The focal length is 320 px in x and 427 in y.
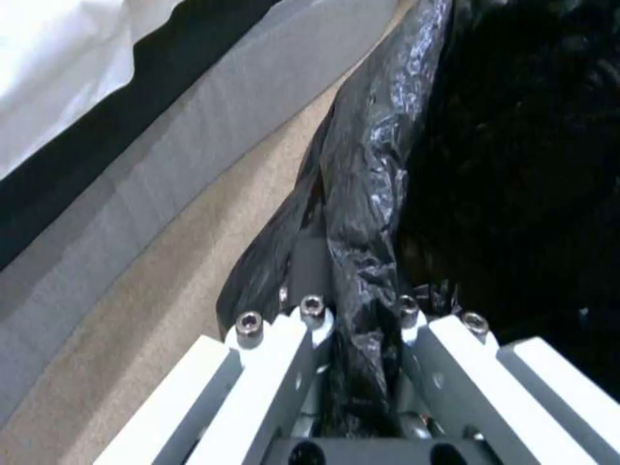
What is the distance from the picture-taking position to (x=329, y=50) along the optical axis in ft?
2.35

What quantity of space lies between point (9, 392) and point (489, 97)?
59.2cm

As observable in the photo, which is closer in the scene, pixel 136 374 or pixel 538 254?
pixel 538 254

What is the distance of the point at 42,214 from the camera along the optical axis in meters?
0.33

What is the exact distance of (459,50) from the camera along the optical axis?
0.16 m

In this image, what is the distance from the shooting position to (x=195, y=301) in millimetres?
507

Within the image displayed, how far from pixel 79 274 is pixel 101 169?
15.3cm

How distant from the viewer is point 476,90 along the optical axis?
17.8 centimetres

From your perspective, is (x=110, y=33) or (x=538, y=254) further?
(x=110, y=33)

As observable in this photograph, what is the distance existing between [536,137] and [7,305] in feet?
1.79

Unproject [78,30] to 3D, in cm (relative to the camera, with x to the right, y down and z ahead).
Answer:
(-18.9, -12.2, 25.3)

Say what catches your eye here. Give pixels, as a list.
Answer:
- black liner (387,161)

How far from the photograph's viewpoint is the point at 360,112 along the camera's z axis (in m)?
0.12

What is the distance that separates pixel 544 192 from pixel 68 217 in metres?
0.50

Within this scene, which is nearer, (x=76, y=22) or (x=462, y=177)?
(x=462, y=177)

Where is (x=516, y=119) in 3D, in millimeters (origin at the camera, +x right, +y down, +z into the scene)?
(121, -49, 184)

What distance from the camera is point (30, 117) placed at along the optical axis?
255 mm

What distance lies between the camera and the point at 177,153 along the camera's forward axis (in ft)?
1.69
